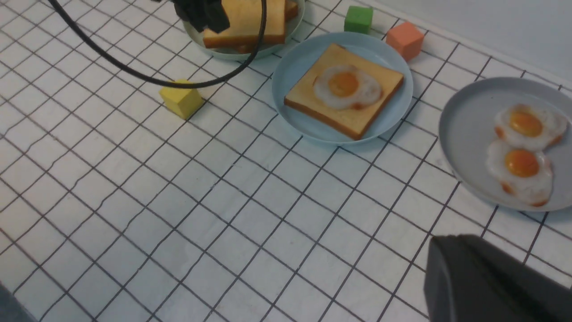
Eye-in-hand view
How far into the scene is pixel [405, 168], counting from the camera? Use centimeters. Format: JSON Answer: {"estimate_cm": 49.7}
Which one's nearer, pixel [47, 95] or pixel [165, 230]? Format: JSON Answer: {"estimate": "pixel [165, 230]"}
At what distance from the camera does pixel [405, 216] appear? Use centimeters. Format: JSON Answer: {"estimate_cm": 46.7}
Judge whether pixel [338, 48] lies more than 25 centimetres away from the camera. Format: JSON Answer: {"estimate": true}
Tell me how far it is between pixel [405, 168] and pixel [405, 216]. Use centimeters. Format: JSON Answer: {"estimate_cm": 6.4}
Estimate the distance from the camera to pixel [153, 174]. Use centimeters. Format: JSON Answer: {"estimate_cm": 51.4}
I need the actual distance from pixel [338, 48] to pixel [153, 174], not the on-screen one. Use centimeters. Format: JSON Answer: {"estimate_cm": 30.1}
From this vantage point, how far off is pixel [229, 207]? Use centimeters. Format: JSON Answer: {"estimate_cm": 48.5}
